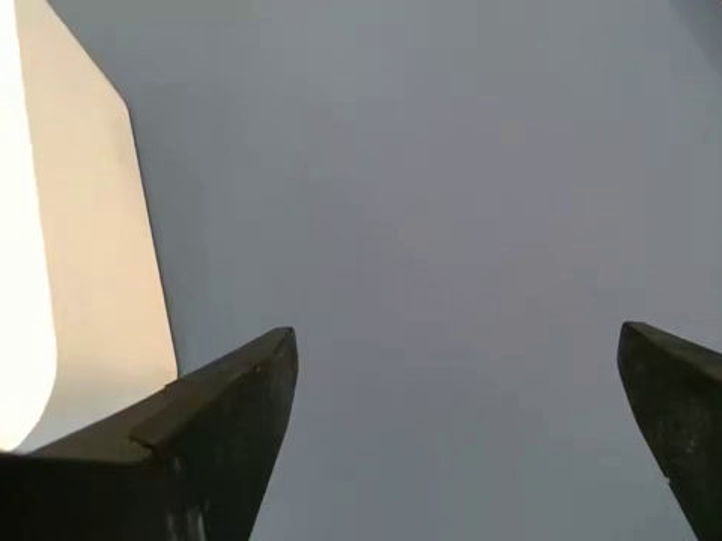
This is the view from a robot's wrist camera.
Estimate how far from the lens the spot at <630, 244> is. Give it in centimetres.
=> The depth is 20.3 centimetres.
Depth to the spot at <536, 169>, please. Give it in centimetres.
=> That's 22.0 centimetres.
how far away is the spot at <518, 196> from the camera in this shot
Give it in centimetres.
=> The depth is 21.7 centimetres.
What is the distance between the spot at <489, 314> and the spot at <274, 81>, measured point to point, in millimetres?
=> I'd say 161 millimetres.
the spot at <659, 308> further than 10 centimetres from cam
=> yes
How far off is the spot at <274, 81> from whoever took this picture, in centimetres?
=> I'd estimate 25.4 centimetres.
